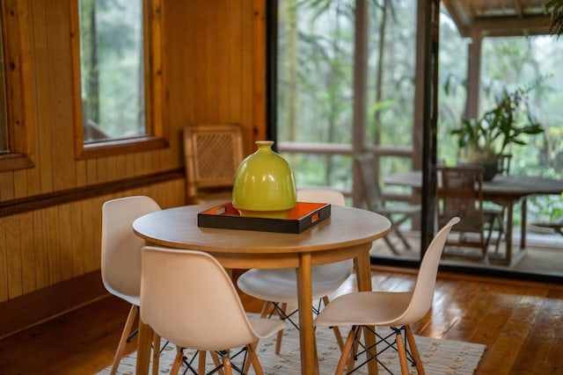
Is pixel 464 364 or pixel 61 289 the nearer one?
pixel 464 364

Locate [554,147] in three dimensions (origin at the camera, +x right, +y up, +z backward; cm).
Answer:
(169, 25, -468)

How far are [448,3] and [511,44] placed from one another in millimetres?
486

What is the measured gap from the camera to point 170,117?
5016 mm

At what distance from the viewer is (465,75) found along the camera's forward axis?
191 inches

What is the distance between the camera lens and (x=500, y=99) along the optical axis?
15.8 feet

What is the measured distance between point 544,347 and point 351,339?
142cm

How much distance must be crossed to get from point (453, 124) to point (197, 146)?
1.70 m

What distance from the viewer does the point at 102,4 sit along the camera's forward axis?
4480 mm

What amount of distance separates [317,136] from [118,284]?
2.53 m

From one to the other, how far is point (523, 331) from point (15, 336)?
2.59 meters

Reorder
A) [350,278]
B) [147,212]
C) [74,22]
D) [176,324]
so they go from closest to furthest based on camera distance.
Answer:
[176,324]
[147,212]
[74,22]
[350,278]

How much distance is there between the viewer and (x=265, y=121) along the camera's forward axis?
5.38 m

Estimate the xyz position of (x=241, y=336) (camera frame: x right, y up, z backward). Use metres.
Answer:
(-0.13, -0.48, -2.42)

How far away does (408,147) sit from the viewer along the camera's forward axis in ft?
16.7

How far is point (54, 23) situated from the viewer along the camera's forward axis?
3971mm

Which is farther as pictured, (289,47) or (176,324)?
(289,47)

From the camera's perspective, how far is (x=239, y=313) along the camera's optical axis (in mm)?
2395

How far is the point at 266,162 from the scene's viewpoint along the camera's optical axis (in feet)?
9.31

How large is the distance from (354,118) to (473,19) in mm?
1029

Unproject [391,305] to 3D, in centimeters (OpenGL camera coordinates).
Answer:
(42, -45, -288)

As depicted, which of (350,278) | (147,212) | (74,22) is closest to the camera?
(147,212)

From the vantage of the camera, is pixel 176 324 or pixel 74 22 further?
pixel 74 22
